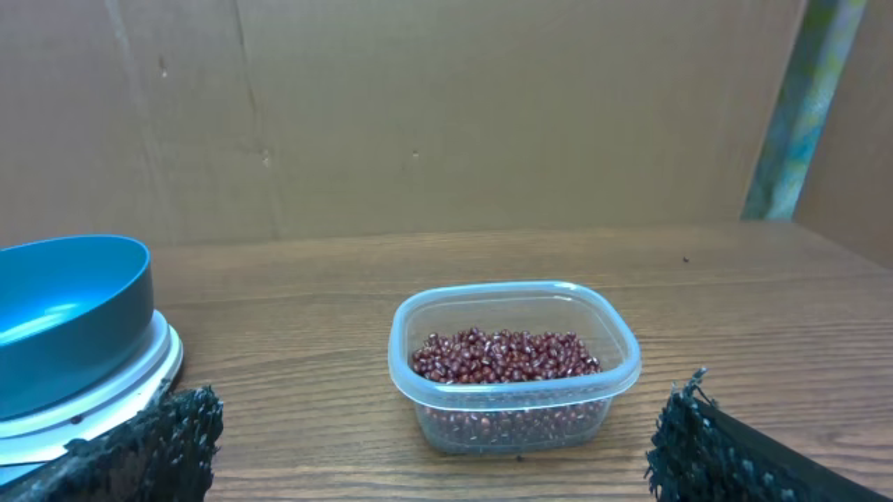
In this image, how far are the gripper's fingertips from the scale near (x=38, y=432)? 339 mm
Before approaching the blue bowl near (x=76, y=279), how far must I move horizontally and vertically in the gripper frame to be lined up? 316 mm left; 112 mm down
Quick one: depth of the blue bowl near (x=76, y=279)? 384 mm
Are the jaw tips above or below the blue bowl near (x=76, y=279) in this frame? below
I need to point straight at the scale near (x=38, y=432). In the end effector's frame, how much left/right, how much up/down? 264 mm left; 159 mm down
